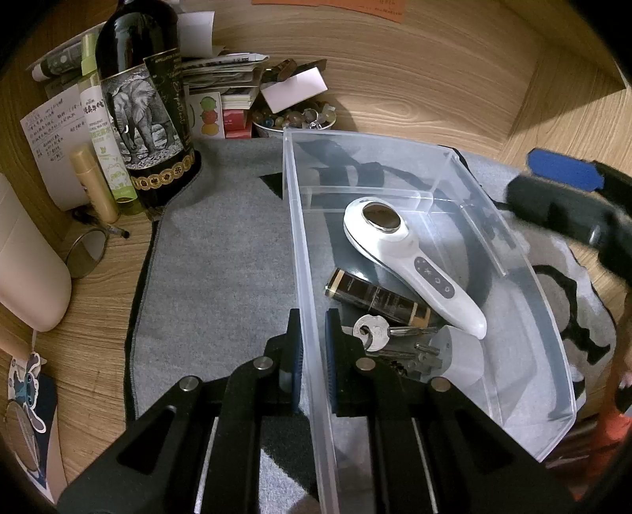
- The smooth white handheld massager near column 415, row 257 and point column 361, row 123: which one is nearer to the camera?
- The smooth white handheld massager near column 415, row 257
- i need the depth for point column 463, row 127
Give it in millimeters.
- About 360 millimeters
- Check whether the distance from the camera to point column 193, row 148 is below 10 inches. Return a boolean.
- True
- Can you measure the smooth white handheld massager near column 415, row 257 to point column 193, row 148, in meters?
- About 0.216 meters
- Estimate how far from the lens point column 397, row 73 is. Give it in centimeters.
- About 28.0 centimeters
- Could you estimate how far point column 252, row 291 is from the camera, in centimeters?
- About 17.2 centimeters
